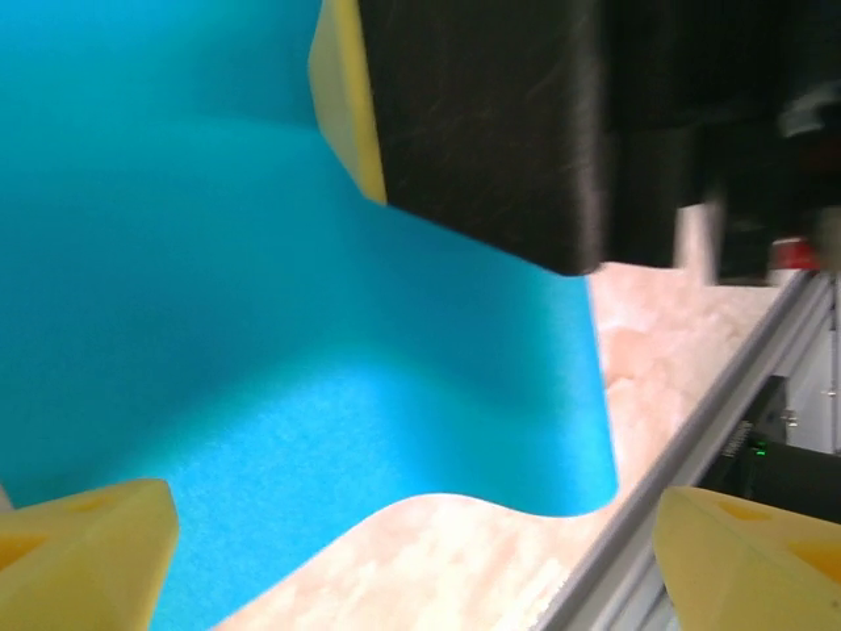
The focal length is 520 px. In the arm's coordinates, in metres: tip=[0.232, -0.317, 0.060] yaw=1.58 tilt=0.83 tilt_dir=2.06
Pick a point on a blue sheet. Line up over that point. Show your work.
Blue sheet: pixel (226, 327)
Where the gripper would land: (280, 442)
Error right in the image ~ -0.013 m
Error up in the image ~ 0.030 m
Image right, in the arm's axes = (cos(yaw), sin(yaw)) = (cos(1.58), sin(1.58)) = (-0.009, 1.000)
Image up, in the arm's axes = (-sin(yaw), cos(yaw)) = (-1.000, -0.009)
Move = error right * image right + error up * image up = -0.013 * (-0.009, 1.000) + 0.030 * (-1.000, -0.009) = (-0.030, -0.013) m
Target = tip + move = (0.232, -0.317) + (-0.030, -0.013) = (0.202, -0.330) m
Length of the move = sqrt((-0.030)**2 + (-0.013)**2) = 0.033 m
Lined up to begin with (within 0.02 m)? 0.033 >= 0.02, so no
